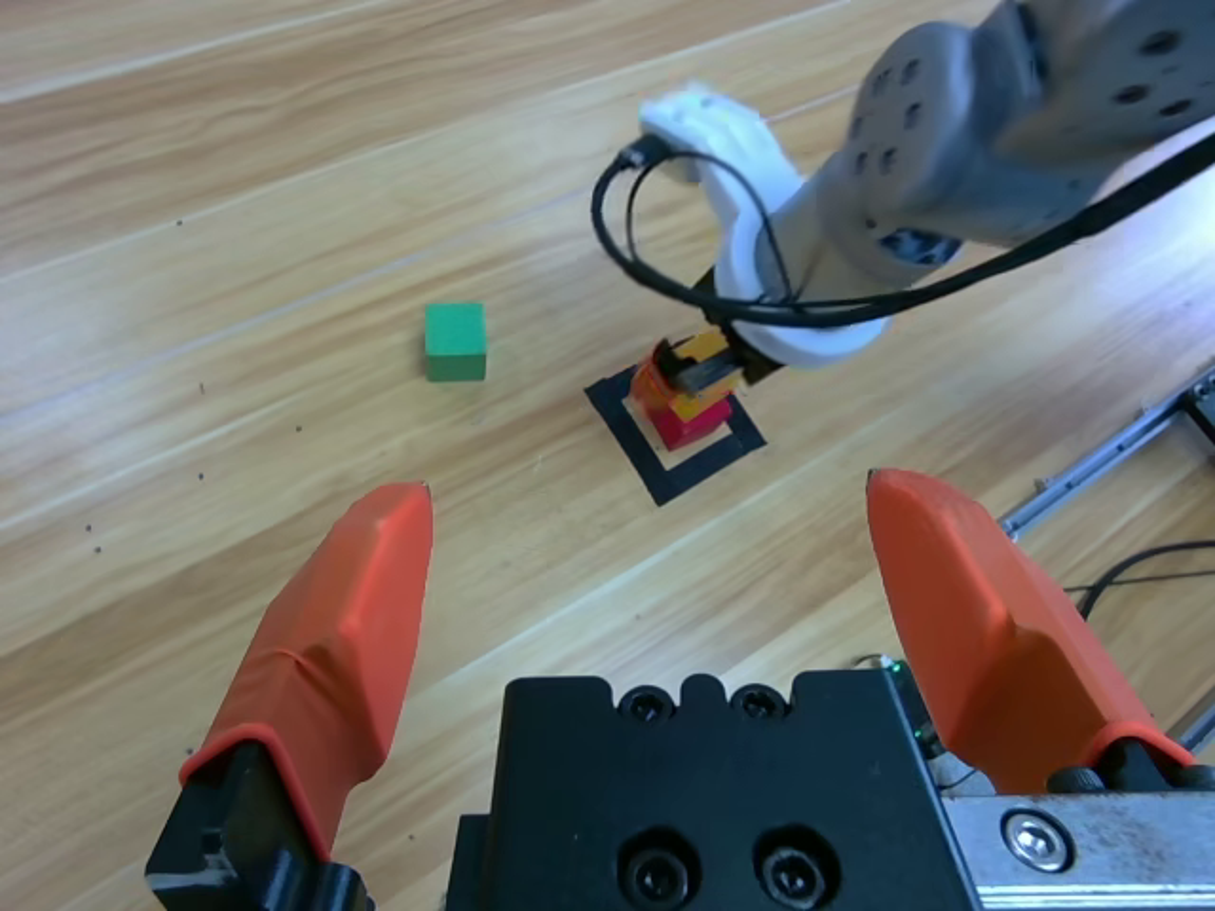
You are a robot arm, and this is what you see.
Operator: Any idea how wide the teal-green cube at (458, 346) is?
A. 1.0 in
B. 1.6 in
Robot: B
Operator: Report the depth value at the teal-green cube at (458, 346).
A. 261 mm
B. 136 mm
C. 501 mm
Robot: C
